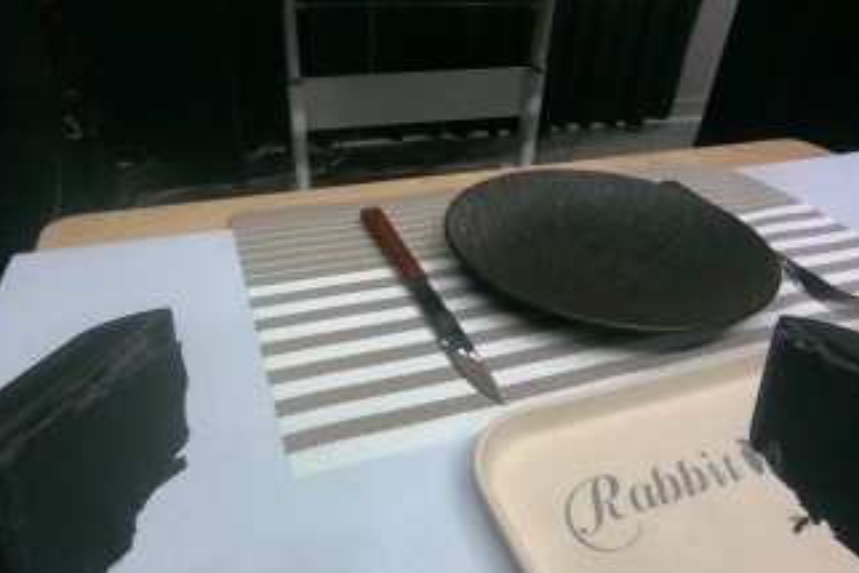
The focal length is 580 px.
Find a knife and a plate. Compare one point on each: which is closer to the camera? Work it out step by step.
Knife: pixel (454, 342), depth ≈ 31.3 cm
Plate: pixel (606, 249), depth ≈ 39.0 cm
Comparison: 31.3 < 39.0
Closer: knife
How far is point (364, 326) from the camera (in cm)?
32.5
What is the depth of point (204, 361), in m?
0.297
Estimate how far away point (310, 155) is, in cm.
209.1
